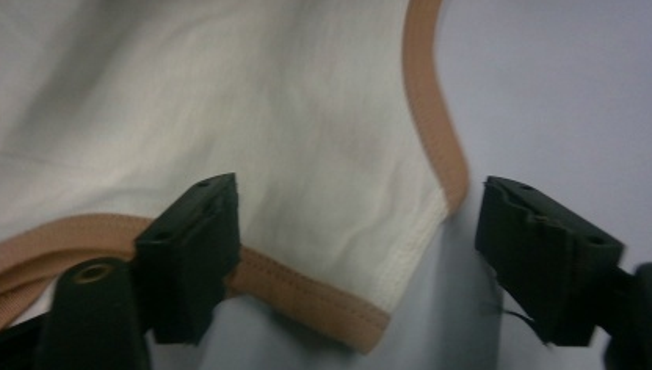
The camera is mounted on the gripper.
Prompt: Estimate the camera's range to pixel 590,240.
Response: Its depth is about 62 millimetres.

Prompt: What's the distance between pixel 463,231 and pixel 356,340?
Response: Approximately 45 millimetres.

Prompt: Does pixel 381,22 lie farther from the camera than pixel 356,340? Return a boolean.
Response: True

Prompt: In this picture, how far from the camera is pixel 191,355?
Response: That's 97 millimetres.

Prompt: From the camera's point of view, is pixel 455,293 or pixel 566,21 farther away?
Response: Pixel 566,21 is further away.

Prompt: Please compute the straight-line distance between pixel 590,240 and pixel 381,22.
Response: 107 millimetres

